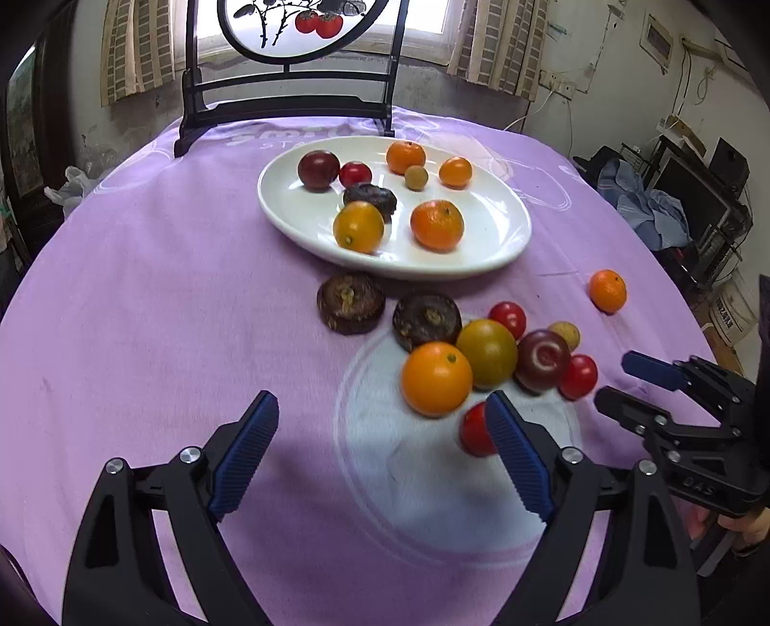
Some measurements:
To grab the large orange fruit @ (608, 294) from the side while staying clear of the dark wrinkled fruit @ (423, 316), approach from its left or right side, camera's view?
right
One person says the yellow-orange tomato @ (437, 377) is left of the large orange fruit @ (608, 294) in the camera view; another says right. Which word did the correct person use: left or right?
left
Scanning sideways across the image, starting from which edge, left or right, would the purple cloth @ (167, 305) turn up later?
right
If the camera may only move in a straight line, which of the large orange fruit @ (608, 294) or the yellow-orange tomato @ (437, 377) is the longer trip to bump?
the large orange fruit
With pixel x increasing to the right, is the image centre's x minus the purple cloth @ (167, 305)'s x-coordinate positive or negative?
positive
